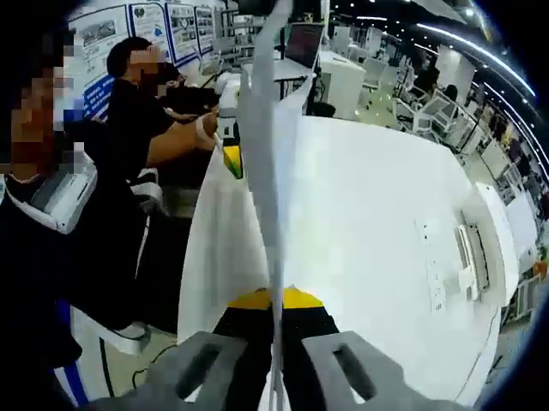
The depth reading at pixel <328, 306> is 293 millimeters.
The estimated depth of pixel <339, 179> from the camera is 456 millimeters.
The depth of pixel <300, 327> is 67 millimeters.
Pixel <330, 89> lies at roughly 1594 millimeters from the camera.
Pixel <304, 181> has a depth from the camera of 449 millimeters.
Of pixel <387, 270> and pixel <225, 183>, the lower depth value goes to pixel <387, 270>.
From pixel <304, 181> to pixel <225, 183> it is 200 millimeters.
